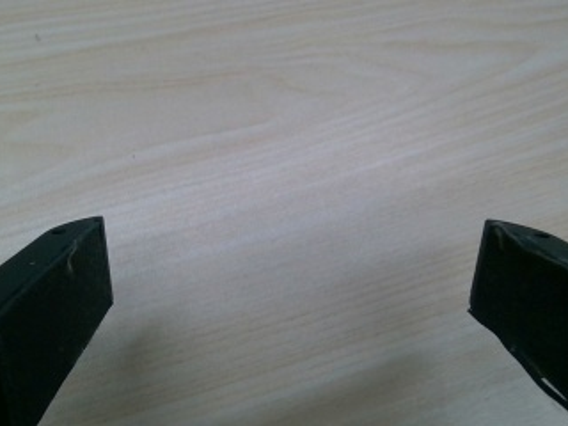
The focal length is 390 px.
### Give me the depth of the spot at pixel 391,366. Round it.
0.11 metres

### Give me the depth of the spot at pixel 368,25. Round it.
0.18 metres

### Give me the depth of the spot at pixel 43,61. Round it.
0.15 metres

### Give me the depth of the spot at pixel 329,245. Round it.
0.13 metres

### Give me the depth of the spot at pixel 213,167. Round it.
0.14 metres

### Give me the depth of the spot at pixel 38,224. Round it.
0.12 metres

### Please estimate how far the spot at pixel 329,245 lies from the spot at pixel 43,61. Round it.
0.14 metres

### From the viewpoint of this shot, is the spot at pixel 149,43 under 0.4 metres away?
yes

